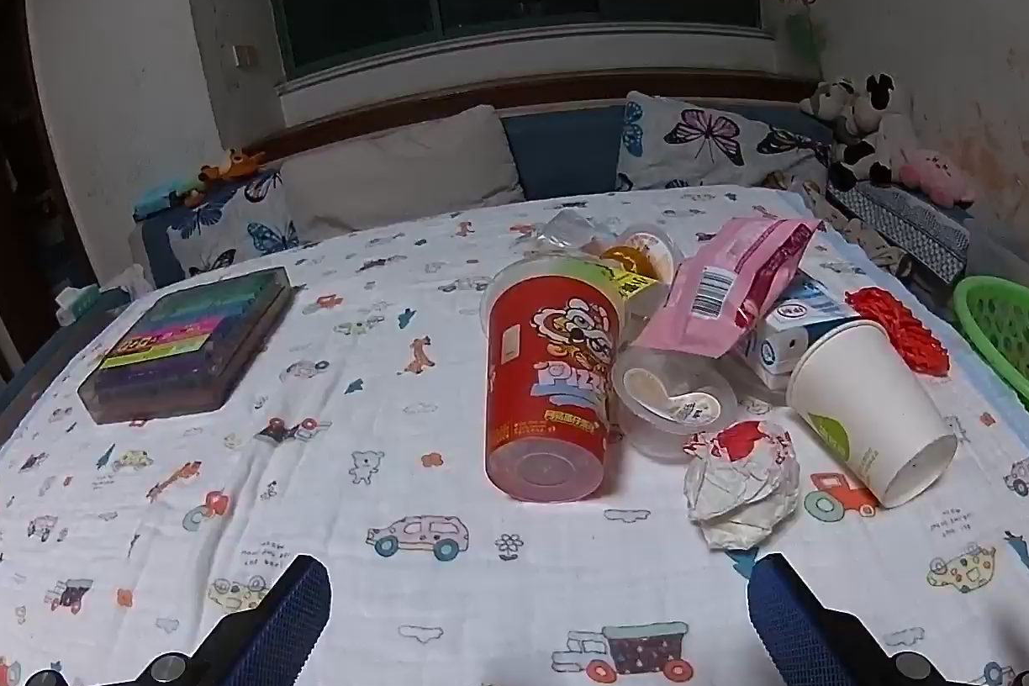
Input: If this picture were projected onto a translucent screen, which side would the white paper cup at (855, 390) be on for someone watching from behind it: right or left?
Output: left
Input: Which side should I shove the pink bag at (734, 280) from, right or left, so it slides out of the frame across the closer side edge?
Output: left
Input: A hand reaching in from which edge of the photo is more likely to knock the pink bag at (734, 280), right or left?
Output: right
